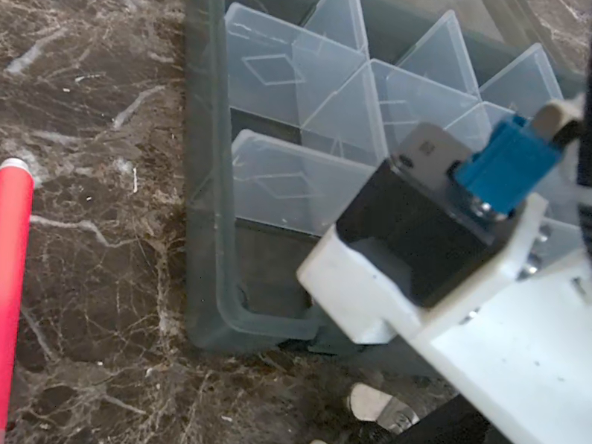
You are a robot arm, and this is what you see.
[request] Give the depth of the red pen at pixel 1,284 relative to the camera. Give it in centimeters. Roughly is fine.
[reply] The camera is 16 cm from the red pen at pixel 1,284.
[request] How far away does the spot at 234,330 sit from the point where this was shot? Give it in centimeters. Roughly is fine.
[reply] Around 17 cm.
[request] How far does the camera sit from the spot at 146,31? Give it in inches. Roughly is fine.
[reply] Roughly 11 in from the viewpoint.
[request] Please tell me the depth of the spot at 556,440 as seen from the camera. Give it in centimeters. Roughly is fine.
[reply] About 13 cm.
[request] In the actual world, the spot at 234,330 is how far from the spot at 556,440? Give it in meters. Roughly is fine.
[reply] About 0.09 m apart.
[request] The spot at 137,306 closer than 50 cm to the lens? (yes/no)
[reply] Yes.
